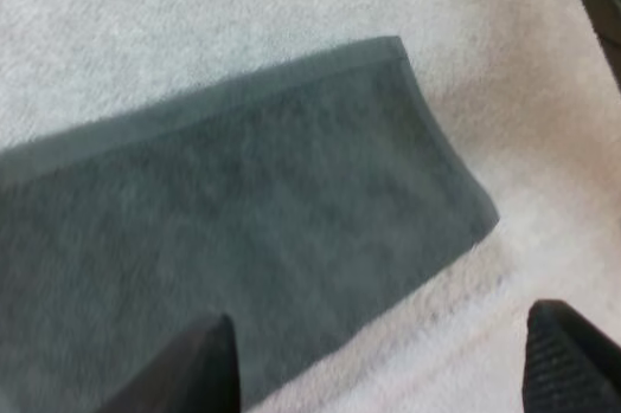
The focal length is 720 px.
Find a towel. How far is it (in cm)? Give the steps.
Pixel: (222, 220)
Edge pixels: (169, 101), (264, 398)
Apparent size = √((264 − 169)² + (398 − 101)²) = 312 px
Actual size ≈ 14.2 cm
Distance = focal length × actual size / apparent size = 720 × 14.2 / 312 = 32.8 cm
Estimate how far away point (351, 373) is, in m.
0.363
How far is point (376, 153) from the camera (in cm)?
41.3
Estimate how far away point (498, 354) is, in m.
0.439
